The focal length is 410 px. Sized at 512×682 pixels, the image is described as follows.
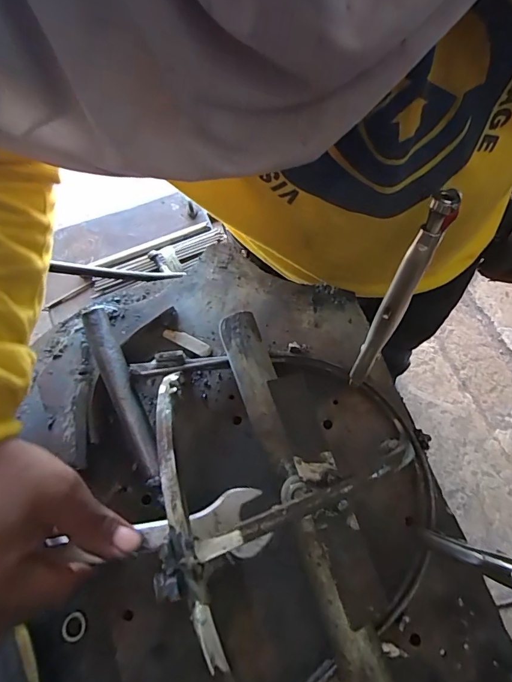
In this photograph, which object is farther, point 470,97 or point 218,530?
point 218,530

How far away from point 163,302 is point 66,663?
0.294 meters

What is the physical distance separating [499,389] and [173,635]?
117.0 cm

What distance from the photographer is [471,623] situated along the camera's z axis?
12.67 inches

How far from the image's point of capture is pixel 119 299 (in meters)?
0.427

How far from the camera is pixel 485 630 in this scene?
1.047 ft

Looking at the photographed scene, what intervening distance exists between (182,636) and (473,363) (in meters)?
1.149

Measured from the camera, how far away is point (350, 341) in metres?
0.374

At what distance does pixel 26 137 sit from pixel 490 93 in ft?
0.840

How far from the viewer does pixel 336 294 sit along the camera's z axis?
0.387 m

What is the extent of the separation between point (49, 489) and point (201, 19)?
0.815 ft

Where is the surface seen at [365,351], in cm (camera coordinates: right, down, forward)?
(8.1, 0.6, 30.1)

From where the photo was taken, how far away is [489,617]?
1.053ft

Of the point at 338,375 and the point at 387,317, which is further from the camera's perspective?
the point at 338,375

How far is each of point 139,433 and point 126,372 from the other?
51mm

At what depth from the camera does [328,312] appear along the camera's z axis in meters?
0.385

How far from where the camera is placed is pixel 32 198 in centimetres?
29.4

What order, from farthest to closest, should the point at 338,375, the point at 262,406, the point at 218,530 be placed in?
1. the point at 338,375
2. the point at 262,406
3. the point at 218,530

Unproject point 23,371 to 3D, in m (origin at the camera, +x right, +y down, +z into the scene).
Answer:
(-0.148, 0.018, 0.276)

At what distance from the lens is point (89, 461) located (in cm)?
36.2

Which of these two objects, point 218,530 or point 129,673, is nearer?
point 218,530

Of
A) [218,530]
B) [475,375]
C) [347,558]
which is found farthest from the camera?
[475,375]

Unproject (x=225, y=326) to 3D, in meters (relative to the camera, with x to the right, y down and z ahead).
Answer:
(-0.024, -0.014, 0.344)
